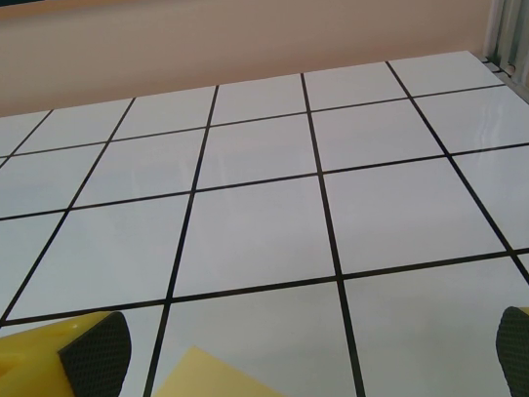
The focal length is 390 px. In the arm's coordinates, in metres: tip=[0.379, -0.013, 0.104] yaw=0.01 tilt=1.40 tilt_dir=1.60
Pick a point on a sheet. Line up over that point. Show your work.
Sheet: at (223, 391)
Spot straight below the gripper: below the picture
Offset right in the picture ≈ -0.053 m
Offset up in the picture ≈ 0.033 m
Picture right, in the arm's axes = (cos(yaw), sin(yaw)) = (cos(0.01), sin(0.01)) = (1.000, 0.010)
Picture up, in the arm's axes = (-sin(yaw), cos(yaw)) = (-0.010, 1.000)
Move = offset right × picture right + offset up × picture up = -0.053 × (1.000, 0.010) + 0.033 × (-0.010, 1.000) = (-0.053, 0.032) m
Goal = tip + move = (0.379, -0.013) + (-0.053, 0.032) = (0.326, 0.019) m
Length of the move = √((-0.053)² + 0.032²) = 0.062 m
Lined up before the move (within 0.02 m)? 0.062 ≥ 0.02, so no
